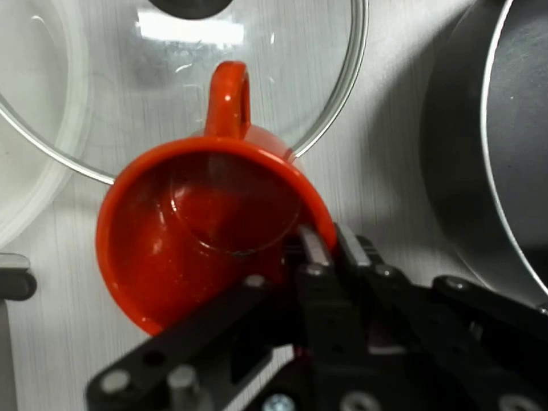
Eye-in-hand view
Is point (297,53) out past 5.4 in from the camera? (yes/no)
Yes
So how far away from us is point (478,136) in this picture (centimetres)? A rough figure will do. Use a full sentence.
Point (478,136) is at a depth of 19 cm.
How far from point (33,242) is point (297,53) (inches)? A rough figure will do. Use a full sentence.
The actual distance between point (297,53) and point (33,242) is close to 9 in.
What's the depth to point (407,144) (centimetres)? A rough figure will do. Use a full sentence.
The camera is separated from point (407,144) by 29 cm.
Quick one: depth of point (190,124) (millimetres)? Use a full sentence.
From the viewpoint of this photo, point (190,124) is 288 mm away.
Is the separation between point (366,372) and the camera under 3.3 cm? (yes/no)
No
